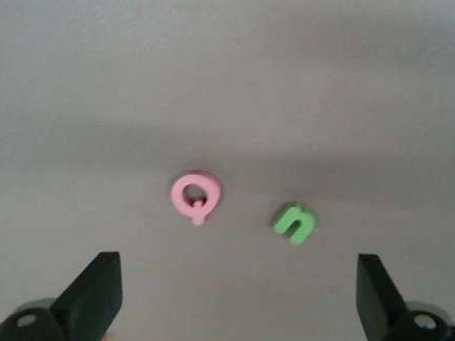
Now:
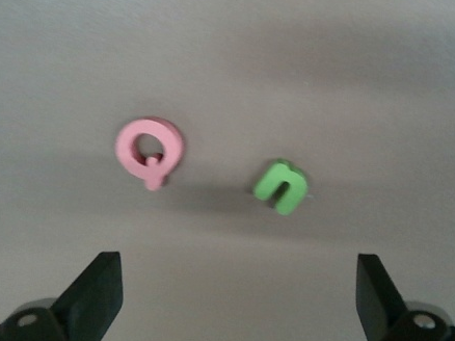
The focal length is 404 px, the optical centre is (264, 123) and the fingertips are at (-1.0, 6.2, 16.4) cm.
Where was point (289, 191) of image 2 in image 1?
[301, 227]
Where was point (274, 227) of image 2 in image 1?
[288, 254]
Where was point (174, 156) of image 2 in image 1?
[214, 199]
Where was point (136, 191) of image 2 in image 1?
[185, 225]
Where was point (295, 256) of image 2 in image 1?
[305, 275]
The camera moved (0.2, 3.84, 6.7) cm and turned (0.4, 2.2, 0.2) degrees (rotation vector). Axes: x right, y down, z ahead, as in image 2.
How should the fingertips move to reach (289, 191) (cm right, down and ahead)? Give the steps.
In image 1: (301, 227)
Lens distortion: small
Corrected for the turn = (301, 227) rotated by (-0.4, -2.2, -0.2) degrees = (286, 230)
Parallax in y = 230 - 191 = 39 px
Pixels from centre = 230 - 123 = 107 px
Depth = (focal length × move down - pixels from centre × move ahead) / parallax = (404 × 3.84 - 107 × 6.7) / 39 = (1551.36 - 716.9) / 39 = 834.46 / 39 = 21.4 cm
Right of the camera = (x - centre x) × depth / focal length = (289 - 264) × 21.4 / 404 = 1.3 cm
Down from the camera = (y - centre y) × depth / focal length = (191 - 123) × 21.4 / 404 = 3.6 cm
From the fingertips = (right, down, depth) - fingertips = (1.3, 3.6, 21.4) - (-1.0, 6.2, 16.4) = (2.3, -2.6, 5.0) cm
Would closing now pinch that exact spot? no
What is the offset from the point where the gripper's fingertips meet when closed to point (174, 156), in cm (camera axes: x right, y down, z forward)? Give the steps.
In image 1: (214, 199)
Lens distortion: small
Corrected for the turn = (214, 199) rotated by (-0.4, -2.2, -0.2) degrees = (198, 203)
Parallax in y = 203 - 156 = 47 px
Pixels from centre = 203 - 123 = 80 px
Depth = (focal length × move down - pixels from centre × move ahead) / parallax = (404 × 3.84 - 80 × 6.7) / 47 = (1551.36 - 536) / 47 = 1015.36 / 47 = 21.6 cm
Right of the camera = (x - centre x) × depth / focal length = (174 - 264) × 21.6 / 404 = -4.8 cm
Down from the camera = (y - centre y) × depth / focal length = (156 - 123) × 21.6 / 404 = 1.8 cm
From the fingertips = (right, down, depth) - fingertips = (-4.8, 1.8, 21.6) - (-1.0, 6.2, 16.4) = (-3.8, -4.4, 5.2) cm
Would closing now pinch that exact spot? no
